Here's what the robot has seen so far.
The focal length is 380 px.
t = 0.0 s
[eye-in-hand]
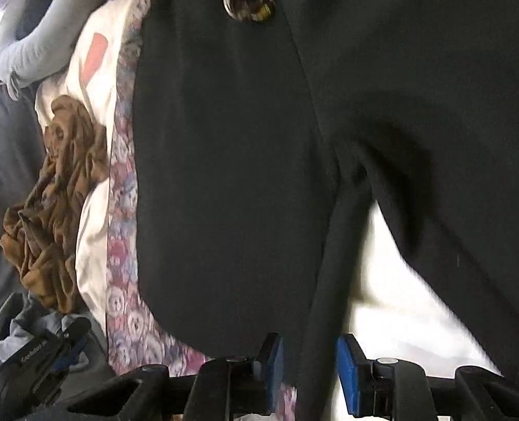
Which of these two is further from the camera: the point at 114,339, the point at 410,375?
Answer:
point at 114,339
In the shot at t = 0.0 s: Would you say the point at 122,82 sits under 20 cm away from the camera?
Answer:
no
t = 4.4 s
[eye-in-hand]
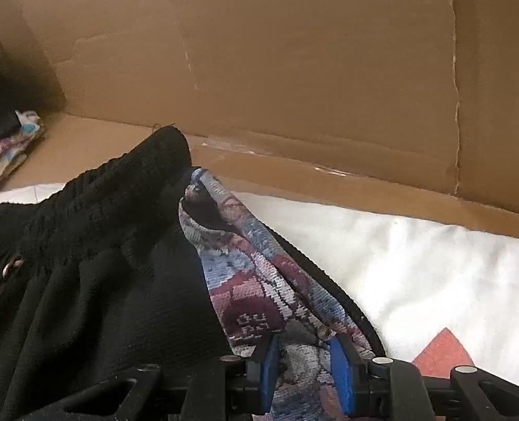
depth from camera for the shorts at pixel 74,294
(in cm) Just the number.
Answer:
17.7
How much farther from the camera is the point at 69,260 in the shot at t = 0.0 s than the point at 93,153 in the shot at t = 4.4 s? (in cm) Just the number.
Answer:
10.8
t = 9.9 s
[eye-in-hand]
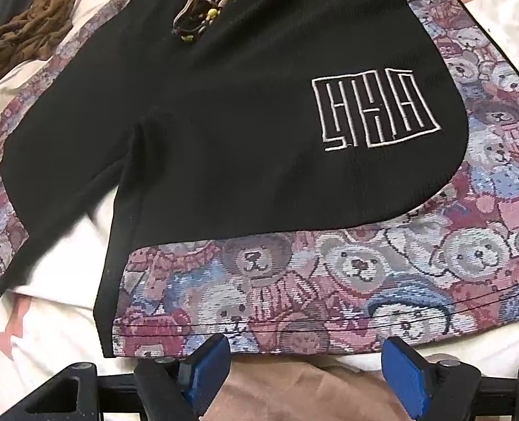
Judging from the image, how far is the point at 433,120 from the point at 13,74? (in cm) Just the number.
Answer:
63.5
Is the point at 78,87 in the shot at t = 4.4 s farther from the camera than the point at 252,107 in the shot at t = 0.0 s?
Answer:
yes
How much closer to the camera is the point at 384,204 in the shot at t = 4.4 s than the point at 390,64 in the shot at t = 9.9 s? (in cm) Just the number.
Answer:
6.9
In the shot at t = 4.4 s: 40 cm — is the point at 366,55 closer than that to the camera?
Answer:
yes
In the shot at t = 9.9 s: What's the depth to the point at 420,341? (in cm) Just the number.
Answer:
16.9
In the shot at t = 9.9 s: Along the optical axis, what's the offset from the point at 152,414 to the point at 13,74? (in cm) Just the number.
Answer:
45.5
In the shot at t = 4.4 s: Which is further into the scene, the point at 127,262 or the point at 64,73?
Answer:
point at 64,73
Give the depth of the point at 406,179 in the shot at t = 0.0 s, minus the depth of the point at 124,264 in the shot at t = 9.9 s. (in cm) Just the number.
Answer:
-9.1
